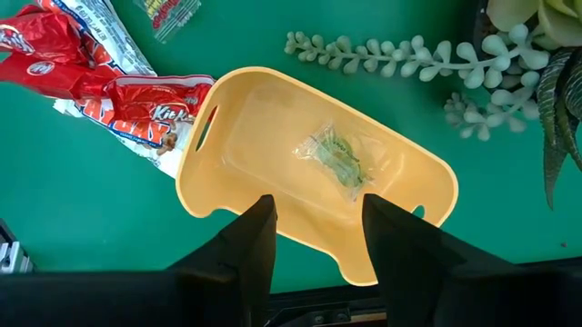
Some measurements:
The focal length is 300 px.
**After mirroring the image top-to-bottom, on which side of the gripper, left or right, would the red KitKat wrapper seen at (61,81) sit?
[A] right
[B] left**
B

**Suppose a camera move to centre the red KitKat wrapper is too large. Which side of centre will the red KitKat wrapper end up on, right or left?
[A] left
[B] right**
B

